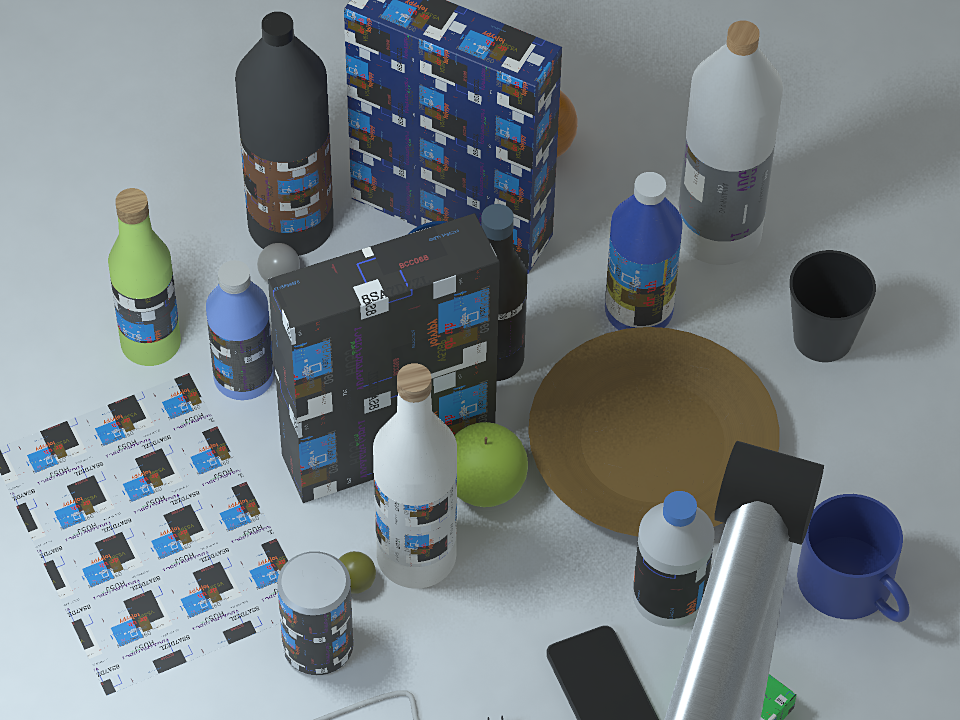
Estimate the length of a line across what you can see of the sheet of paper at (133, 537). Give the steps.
True span ≈ 21.0 cm
Edges: (50, 577), (247, 483)
Span in pixels = √((247 - 50)² + (577 - 483)²) = 218 px
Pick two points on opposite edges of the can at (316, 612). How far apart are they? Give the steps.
True span ≈ 6.4 cm
Edges: (280, 616), (351, 610)
Span in pixels = √((351 - 280)² + (616 - 610)²) = 71 px
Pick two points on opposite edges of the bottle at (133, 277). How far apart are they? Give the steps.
True span ≈ 5.8 cm
Edges: (111, 281), (172, 272)
Span in pixels = √((172 - 111)² + (281 - 272)²) = 62 px
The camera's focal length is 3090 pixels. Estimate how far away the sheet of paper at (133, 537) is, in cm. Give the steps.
Depth = focal length × true span / span in pixels = 3090 × 21.0 / 218 = 297.7 cm
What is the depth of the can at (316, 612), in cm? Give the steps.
Depth = focal length × true span / span in pixels = 3090 × 6.4 / 71 = 278.5 cm
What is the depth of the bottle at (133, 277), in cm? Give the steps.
Depth = focal length × true span / span in pixels = 3090 × 5.8 / 62 = 289.1 cm
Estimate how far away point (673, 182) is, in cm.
319.5
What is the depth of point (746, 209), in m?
3.07
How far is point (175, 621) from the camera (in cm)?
289.8
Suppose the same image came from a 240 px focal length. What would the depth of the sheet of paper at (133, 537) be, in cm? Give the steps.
Depth = focal length × true span / span in pixels = 240 × 21.0 / 218 = 23.1 cm
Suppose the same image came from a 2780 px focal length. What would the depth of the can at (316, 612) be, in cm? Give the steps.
Depth = focal length × true span / span in pixels = 2780 × 6.4 / 71 = 250.6 cm
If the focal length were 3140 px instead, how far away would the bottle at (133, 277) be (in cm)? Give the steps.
Depth = focal length × true span / span in pixels = 3140 × 5.8 / 62 = 293.7 cm
